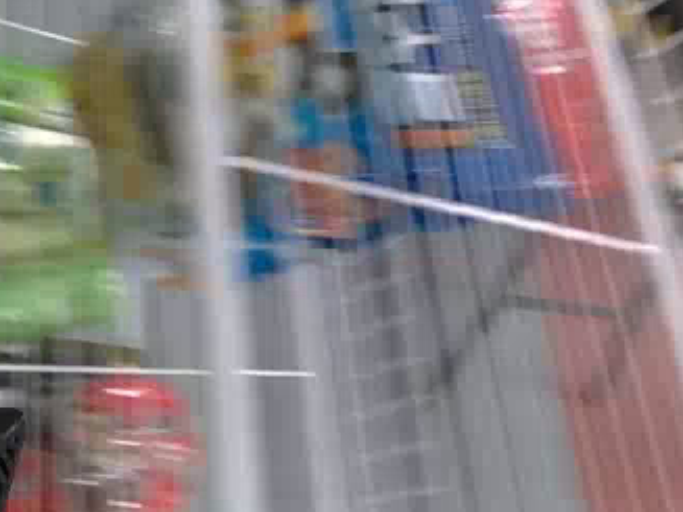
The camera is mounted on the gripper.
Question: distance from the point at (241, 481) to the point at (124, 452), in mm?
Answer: Approximately 354mm.

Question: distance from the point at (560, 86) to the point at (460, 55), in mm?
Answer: Approximately 57mm.

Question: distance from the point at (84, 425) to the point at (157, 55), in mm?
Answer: Approximately 238mm.

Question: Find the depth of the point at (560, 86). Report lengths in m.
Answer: 0.422m, roughly.

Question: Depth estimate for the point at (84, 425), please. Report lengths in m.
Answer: The camera is 0.531m from the point at (84, 425).

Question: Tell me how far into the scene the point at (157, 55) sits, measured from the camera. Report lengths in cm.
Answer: Close to 46.8cm.

